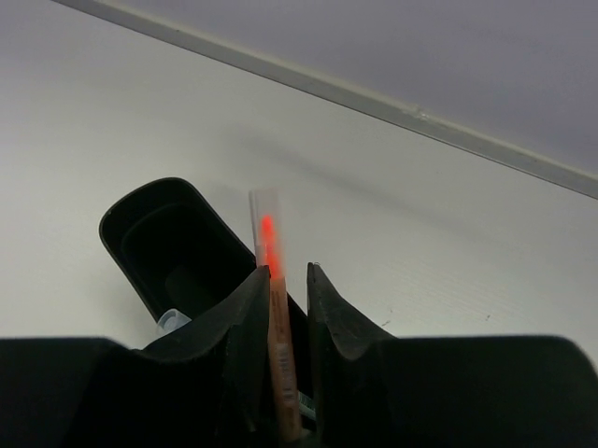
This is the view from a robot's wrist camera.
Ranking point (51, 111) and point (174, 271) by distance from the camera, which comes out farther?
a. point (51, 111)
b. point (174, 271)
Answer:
a. point (51, 111)
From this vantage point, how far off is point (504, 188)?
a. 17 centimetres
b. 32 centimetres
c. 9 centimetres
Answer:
b. 32 centimetres
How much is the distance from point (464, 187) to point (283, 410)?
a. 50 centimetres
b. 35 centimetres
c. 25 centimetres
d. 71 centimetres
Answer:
c. 25 centimetres
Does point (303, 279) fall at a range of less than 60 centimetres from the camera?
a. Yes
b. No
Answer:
a. Yes
